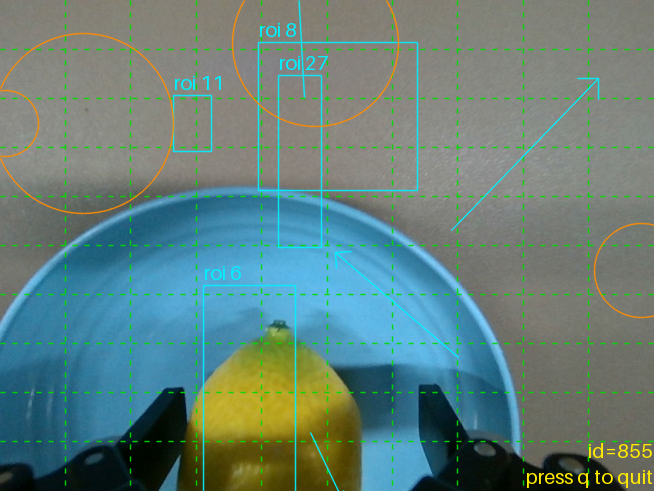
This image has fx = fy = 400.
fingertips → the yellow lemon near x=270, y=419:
2 in
